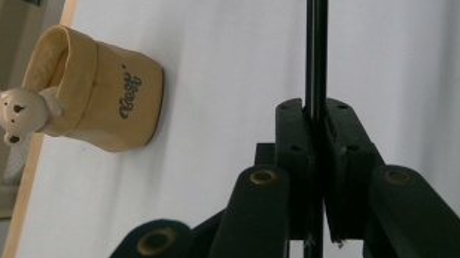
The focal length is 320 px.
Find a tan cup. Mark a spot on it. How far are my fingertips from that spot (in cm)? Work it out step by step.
Where the fingertips would meet: at (305, 128), depth ~ 11.4 cm
Tan cup: at (106, 78), depth ~ 22.6 cm
Ahead = object depth - fingertip depth = 22.6 - 11.4 = 11.2 cm
Right of the fingertips ~ -13.0 cm
Down from the fingertips ~ -2.7 cm
Straight-line distance = sqrt(ahead**2 + right**2 + down**2) = sqrt(11.2**2 + (-13.0)**2 + (-2.7)**2) = 17.4 cm
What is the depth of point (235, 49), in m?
0.233
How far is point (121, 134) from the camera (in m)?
0.242
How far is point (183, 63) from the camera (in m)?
0.263
